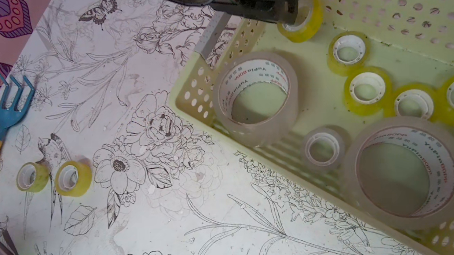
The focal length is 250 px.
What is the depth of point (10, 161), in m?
0.418
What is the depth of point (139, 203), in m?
0.338
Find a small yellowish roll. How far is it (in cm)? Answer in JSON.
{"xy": [368, 91], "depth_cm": 28.6}
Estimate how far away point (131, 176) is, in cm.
35.0
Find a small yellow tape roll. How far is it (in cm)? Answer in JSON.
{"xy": [72, 181], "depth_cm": 37.2}
